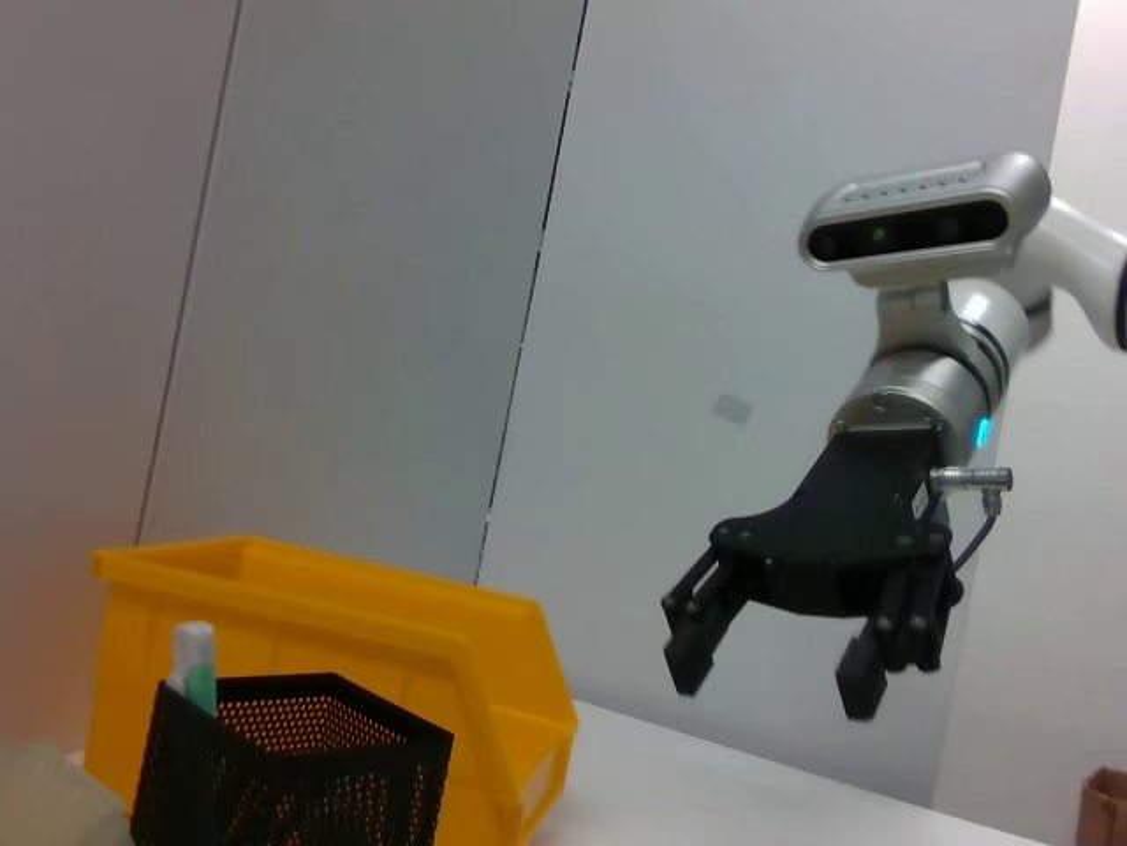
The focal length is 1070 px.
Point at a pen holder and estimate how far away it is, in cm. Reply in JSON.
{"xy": [307, 762], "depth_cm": 31.0}
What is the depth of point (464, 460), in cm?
88.3
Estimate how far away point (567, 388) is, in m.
0.919
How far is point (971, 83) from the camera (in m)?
0.825
